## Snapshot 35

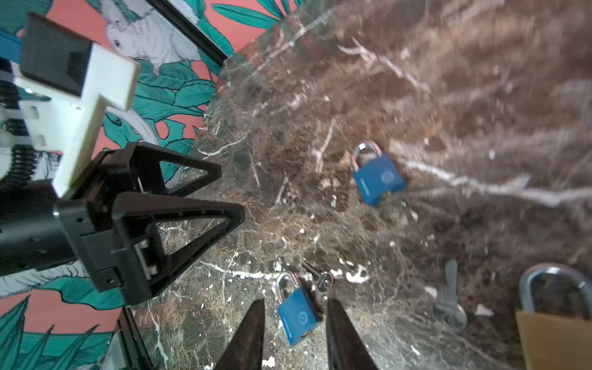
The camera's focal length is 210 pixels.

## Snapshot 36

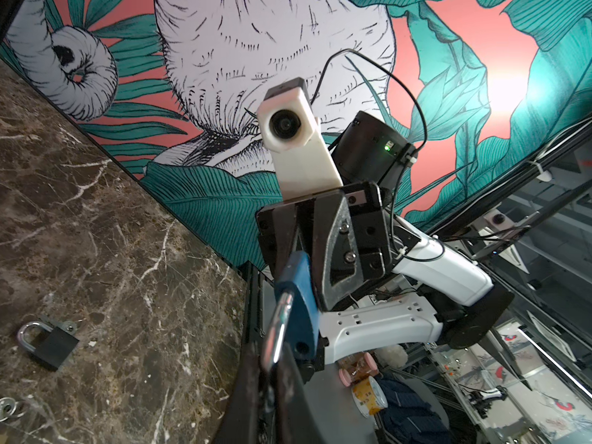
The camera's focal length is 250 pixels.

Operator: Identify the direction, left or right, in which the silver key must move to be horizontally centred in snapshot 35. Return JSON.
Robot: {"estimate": "left"}
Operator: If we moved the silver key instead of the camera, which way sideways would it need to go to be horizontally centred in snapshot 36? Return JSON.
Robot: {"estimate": "right"}
